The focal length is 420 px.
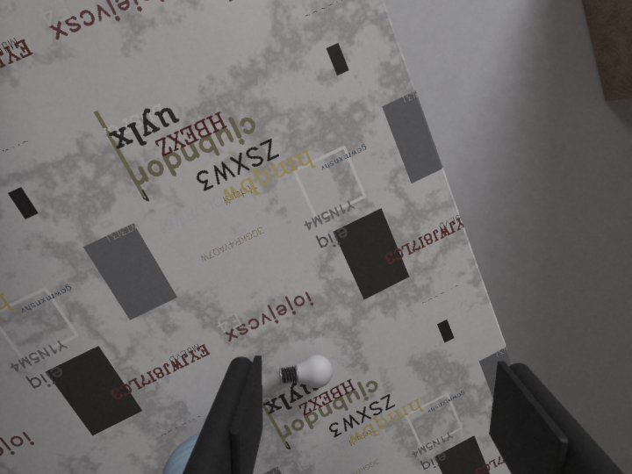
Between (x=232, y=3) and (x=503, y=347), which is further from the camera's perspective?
(x=503, y=347)

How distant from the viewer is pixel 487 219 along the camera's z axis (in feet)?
3.596

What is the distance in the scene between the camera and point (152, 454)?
29.4cm

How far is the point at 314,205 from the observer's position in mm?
276

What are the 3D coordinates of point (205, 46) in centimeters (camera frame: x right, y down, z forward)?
(-6.4, -11.1, 24.5)

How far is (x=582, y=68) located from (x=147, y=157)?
1.171 m

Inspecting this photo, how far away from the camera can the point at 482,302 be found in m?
0.314

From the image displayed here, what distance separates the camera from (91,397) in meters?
0.278

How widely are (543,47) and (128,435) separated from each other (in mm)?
1169

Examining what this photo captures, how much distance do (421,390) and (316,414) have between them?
3.26 inches

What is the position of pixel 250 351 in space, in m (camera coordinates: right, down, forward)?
(-0.045, 0.079, 0.290)

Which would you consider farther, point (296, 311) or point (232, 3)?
point (296, 311)

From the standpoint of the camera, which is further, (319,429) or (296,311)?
(319,429)

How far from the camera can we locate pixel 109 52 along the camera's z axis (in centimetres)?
23.7

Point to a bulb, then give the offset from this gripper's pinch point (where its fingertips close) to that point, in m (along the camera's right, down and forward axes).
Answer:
(308, 372), offset (-0.022, 0.047, 0.164)

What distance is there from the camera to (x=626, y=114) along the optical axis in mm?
1100

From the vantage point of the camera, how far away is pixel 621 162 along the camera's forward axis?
1128 millimetres

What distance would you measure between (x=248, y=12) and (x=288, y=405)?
0.857 feet
